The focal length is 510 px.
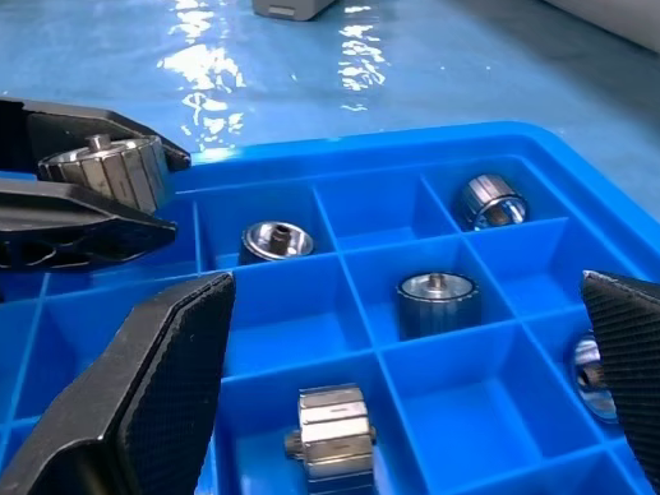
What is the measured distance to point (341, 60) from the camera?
461mm

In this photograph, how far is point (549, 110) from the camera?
0.390 metres

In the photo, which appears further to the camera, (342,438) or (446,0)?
(446,0)

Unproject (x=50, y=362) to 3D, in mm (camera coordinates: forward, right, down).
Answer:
(171, -93, 39)

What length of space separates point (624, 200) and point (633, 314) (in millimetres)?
137

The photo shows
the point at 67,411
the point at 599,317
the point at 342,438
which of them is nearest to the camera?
the point at 67,411

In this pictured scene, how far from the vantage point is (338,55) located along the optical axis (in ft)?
1.540

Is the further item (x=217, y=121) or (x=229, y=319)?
(x=217, y=121)

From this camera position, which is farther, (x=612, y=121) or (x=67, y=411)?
(x=612, y=121)

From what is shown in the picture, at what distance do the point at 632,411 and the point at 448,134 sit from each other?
172 mm

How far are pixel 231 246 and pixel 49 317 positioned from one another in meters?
0.077

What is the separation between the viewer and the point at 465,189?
242 millimetres

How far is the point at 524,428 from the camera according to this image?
0.173 m

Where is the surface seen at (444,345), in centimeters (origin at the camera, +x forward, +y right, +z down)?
(17.1, 3.9, 3.3)

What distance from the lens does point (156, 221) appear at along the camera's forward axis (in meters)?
0.161

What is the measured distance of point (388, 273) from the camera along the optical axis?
0.206 metres

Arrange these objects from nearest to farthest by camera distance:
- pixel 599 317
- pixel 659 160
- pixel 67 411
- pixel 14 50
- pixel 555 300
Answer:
1. pixel 67 411
2. pixel 599 317
3. pixel 555 300
4. pixel 659 160
5. pixel 14 50

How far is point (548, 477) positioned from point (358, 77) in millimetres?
365

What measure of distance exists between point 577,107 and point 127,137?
1.157ft

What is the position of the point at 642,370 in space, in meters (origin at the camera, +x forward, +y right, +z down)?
(0.081, 0.052, 0.020)

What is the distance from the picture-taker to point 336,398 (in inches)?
6.14

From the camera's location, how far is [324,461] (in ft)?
0.476

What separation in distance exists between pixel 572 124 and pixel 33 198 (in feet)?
1.187
